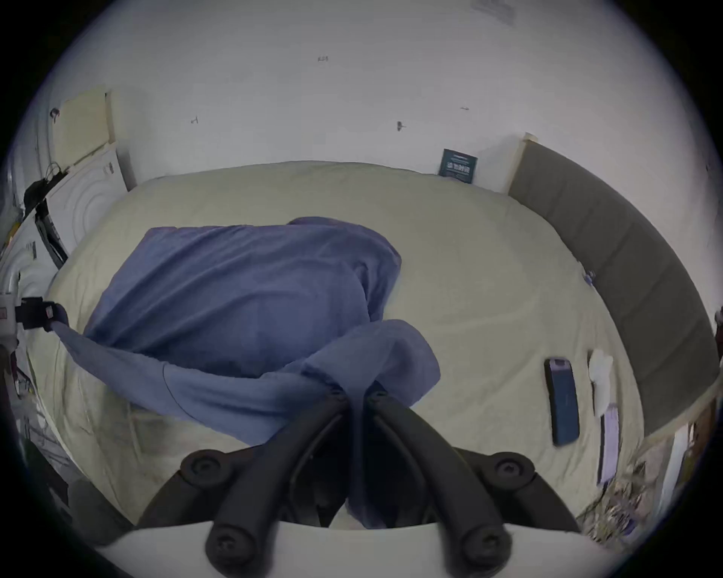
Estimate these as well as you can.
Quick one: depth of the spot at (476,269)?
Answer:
Roughly 36.9 centimeters
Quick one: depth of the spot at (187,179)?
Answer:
Roughly 65.3 centimeters
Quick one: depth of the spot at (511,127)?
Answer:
Roughly 65.8 centimeters
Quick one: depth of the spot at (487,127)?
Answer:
Roughly 72.6 centimeters
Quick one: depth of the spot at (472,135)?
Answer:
Roughly 76.7 centimeters
